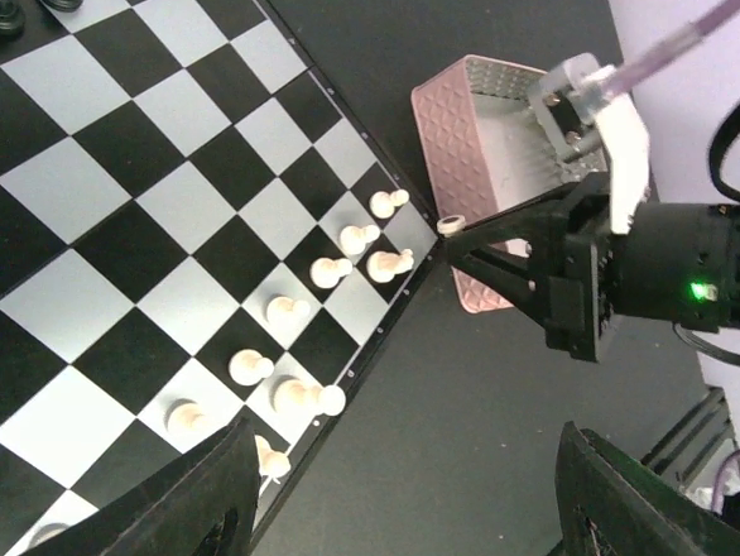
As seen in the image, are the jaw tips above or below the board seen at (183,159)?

The jaw tips appear below the board seen at (183,159) in the image.

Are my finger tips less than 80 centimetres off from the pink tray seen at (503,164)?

yep

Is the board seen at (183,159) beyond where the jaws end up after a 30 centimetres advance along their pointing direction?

nope

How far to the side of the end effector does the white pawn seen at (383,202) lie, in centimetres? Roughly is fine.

Roughly 2 centimetres to the left for the white pawn seen at (383,202).

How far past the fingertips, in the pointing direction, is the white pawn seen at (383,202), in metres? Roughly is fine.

0.21 metres more.

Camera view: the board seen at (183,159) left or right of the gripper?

Confirmed: left.

